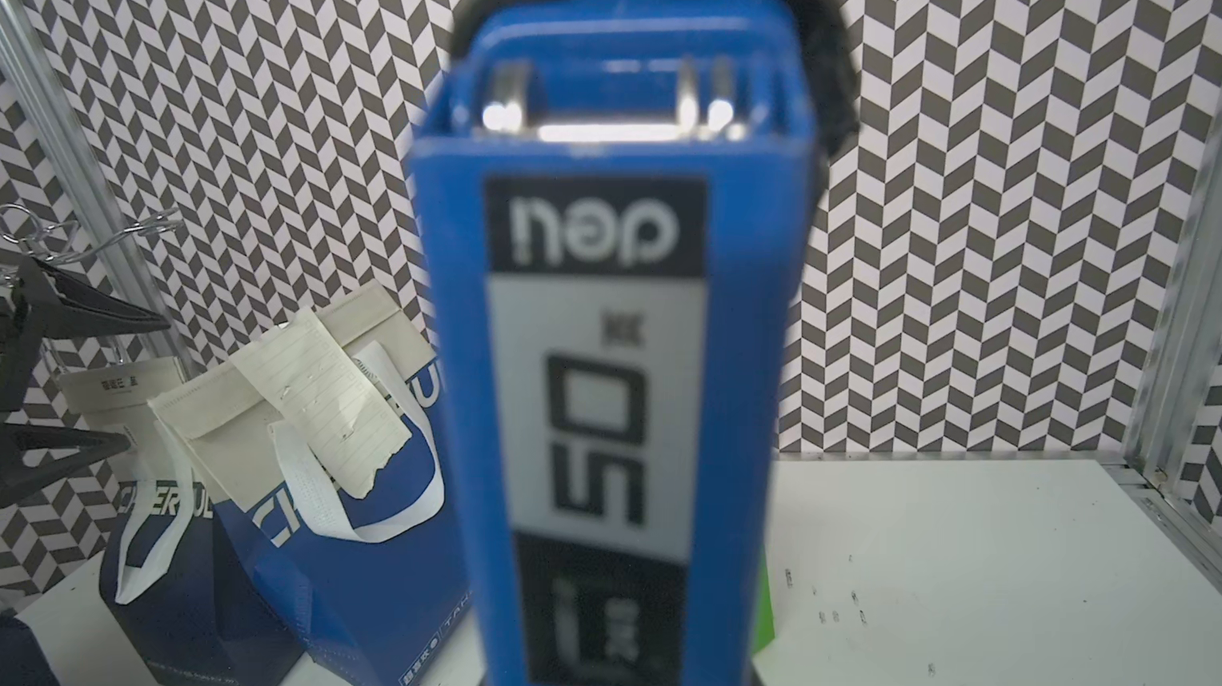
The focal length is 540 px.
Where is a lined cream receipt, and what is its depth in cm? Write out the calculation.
Location: (299, 368)
Endpoints: (268, 332), (383, 465)
Span in the image = sqrt((383 - 268)**2 + (465 - 332)**2) = 176 px
Actual span ~ 13.1 cm
Depth = focal length * actual span / span in the image = 540 * 13.1 / 176 = 40.2 cm
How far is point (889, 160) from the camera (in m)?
0.48
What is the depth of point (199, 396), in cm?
36.2
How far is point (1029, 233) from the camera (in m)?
0.47
